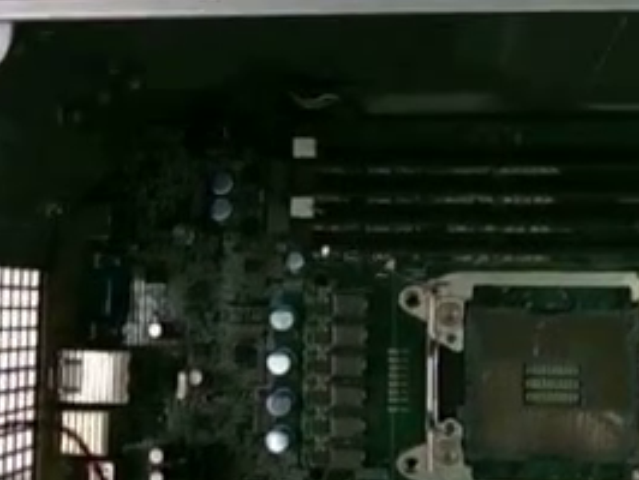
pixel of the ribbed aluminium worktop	no ribbed aluminium worktop in this image
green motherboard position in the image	x=212, y=423
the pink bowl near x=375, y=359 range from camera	not in the image
